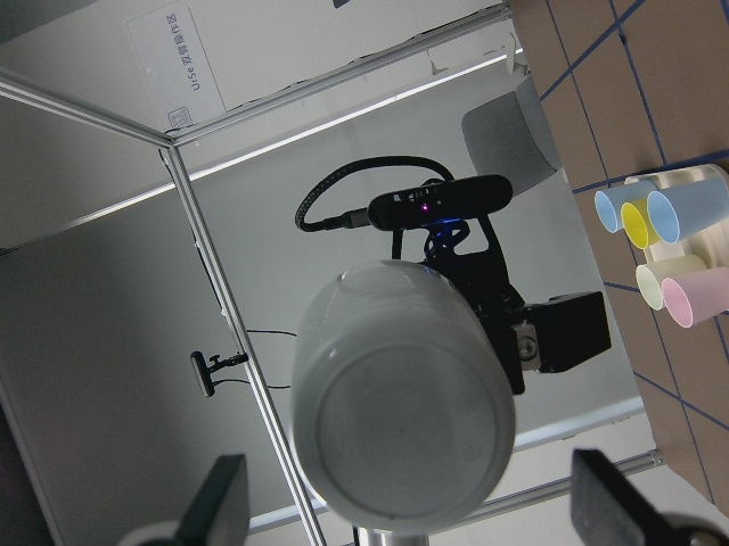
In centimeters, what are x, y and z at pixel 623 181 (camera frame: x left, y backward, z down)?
(-48.6, -100.2, -17.4)

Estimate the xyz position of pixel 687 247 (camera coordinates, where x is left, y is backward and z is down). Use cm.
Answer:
(-51.4, -84.8, -4.1)

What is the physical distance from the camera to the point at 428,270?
0.698 ft

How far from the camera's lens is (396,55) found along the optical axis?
51.45 inches

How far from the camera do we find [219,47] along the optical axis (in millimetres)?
2506

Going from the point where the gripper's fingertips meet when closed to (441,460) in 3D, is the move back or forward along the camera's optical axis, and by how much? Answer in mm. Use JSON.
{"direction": "back", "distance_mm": 25}

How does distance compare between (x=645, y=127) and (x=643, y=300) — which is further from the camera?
(x=643, y=300)

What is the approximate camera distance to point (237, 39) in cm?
249.5

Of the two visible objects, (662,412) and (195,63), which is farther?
(195,63)

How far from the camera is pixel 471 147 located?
216.6cm

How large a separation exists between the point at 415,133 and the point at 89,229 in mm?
1648

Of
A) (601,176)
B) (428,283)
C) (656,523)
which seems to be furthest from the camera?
(601,176)

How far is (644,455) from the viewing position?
1365 millimetres

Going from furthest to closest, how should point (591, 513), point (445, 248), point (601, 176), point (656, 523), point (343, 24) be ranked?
point (343, 24) > point (601, 176) > point (445, 248) > point (591, 513) > point (656, 523)

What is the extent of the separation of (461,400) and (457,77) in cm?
249.7

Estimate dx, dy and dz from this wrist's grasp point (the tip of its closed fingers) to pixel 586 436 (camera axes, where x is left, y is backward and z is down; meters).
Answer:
(-1.016, -2.323, 0.709)

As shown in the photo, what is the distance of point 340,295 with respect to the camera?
0.165 m

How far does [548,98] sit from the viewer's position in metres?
1.228

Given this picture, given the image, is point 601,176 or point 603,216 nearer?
point 603,216

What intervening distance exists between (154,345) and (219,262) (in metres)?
1.462

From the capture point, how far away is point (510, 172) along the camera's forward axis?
2102 millimetres

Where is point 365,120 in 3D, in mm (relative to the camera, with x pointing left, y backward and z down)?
(9, -2475, -717)

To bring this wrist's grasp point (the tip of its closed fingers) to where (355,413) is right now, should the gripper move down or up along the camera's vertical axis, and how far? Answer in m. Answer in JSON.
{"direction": "up", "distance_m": 0.023}

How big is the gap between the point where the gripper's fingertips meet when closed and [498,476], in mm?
32

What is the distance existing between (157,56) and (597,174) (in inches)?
87.24

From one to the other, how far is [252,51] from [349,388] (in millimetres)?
2655

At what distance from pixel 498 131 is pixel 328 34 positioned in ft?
3.131
